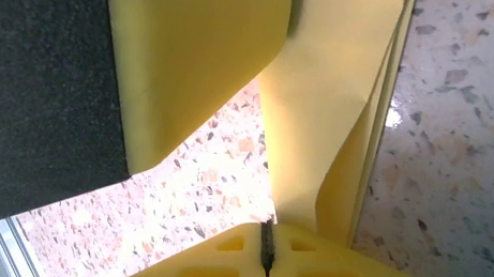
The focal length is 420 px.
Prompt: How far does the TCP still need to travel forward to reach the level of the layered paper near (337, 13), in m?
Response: 0.007

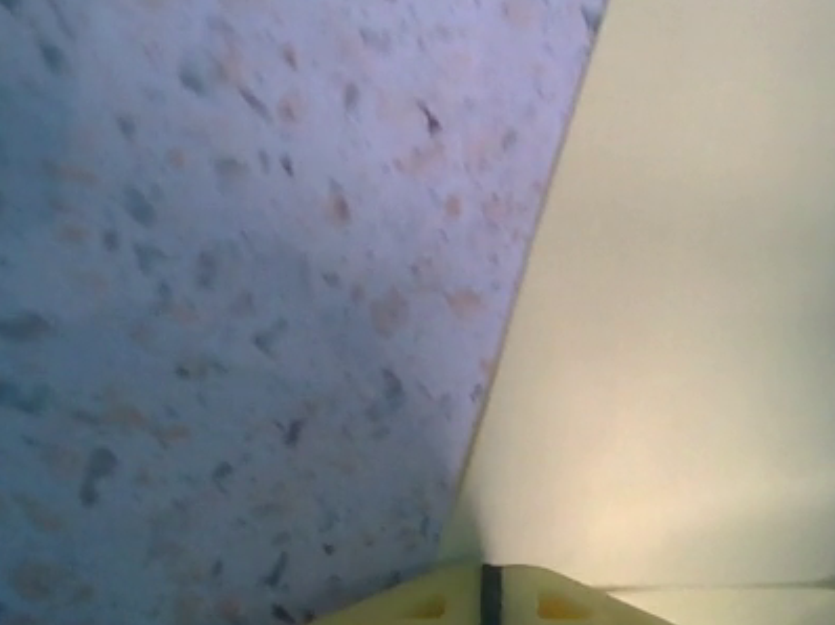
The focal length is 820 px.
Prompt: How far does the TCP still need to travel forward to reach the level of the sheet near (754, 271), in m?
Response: 0.037

